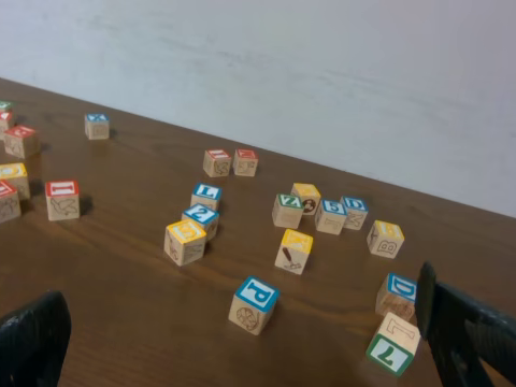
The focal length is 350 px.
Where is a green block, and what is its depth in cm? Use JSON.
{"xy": [386, 353], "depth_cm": 28.1}
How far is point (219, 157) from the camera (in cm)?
48.7
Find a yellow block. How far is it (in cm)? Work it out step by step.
Location: (298, 241)
Opposite edges: (284, 236), (311, 245)
Apparent span = √((311 − 284)² + (245 − 236)²) = 28 px
True span ≈ 2.8 cm
Distance from the camera = focal length × true span / apparent span = 350 × 2.8 / 28 = 35.0 cm
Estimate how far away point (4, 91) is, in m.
0.628
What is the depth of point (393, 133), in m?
0.555
